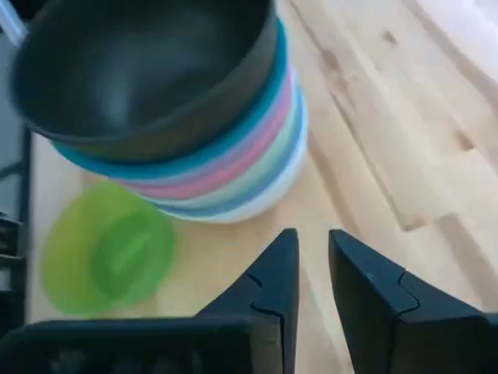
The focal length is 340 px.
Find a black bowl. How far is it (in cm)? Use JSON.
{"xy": [141, 72], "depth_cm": 23.9}
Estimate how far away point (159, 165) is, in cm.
17.6
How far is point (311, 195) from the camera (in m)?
0.310
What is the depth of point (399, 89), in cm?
33.3
